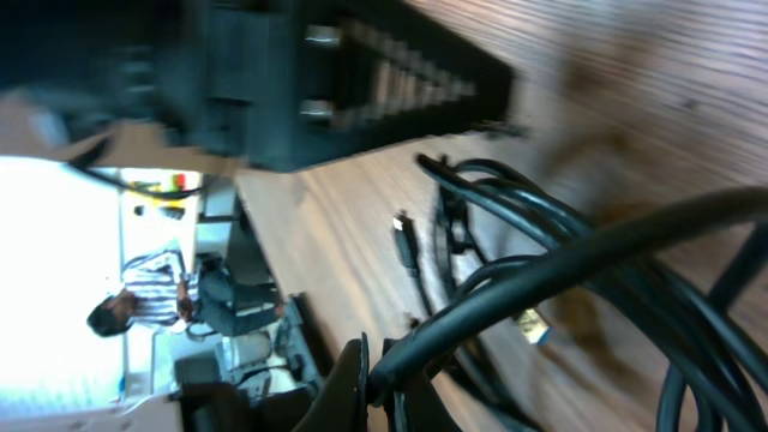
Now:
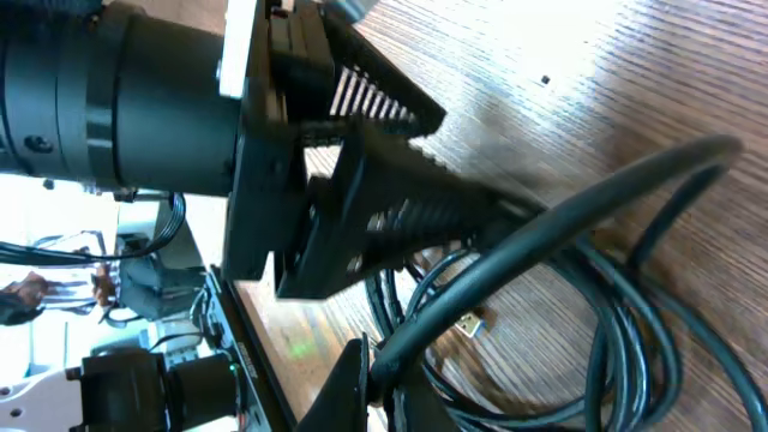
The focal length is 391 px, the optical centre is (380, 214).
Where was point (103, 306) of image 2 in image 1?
[186, 322]
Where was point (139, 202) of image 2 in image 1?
[212, 223]
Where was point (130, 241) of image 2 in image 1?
[206, 261]
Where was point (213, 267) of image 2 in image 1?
[292, 296]
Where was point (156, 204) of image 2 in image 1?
[228, 226]
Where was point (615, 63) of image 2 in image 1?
out of view
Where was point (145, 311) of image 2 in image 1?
[221, 327]
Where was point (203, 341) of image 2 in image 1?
[284, 372]
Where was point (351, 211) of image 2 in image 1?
moved
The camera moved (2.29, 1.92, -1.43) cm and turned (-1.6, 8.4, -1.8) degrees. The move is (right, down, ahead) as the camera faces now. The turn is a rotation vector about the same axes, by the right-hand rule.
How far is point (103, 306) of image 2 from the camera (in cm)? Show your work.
Same point in image 1: (186, 322)
Lens distortion: small
With the camera's turn undone = (186, 322) rotated by (1.6, -8.4, 1.8) degrees = (107, 312)
Disparity in y = 312 - 306 = 6 px, too small to triangulate
Depth by eye ≈ 224.5 cm
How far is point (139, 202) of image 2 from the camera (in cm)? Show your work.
Same point in image 1: (212, 223)
Lens distortion: small
With the camera's turn undone = (212, 223) rotated by (1.6, -8.4, 1.8) degrees = (139, 206)
Disparity in y = 206 - 202 = 4 px, too small to triangulate
Depth by eye ≈ 206.9 cm
